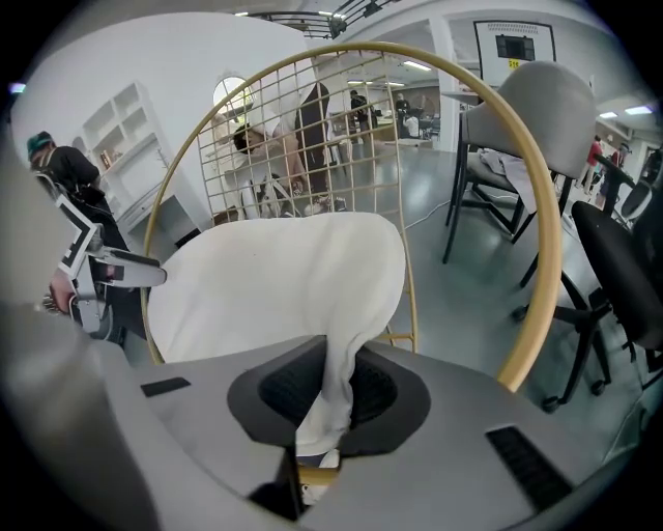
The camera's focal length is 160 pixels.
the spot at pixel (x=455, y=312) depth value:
0.53 m
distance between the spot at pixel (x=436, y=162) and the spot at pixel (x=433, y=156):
0.39 m
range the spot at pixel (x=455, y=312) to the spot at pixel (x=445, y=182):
1.42 m
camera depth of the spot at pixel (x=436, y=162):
1.75 m
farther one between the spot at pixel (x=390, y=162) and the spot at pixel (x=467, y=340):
the spot at pixel (x=390, y=162)
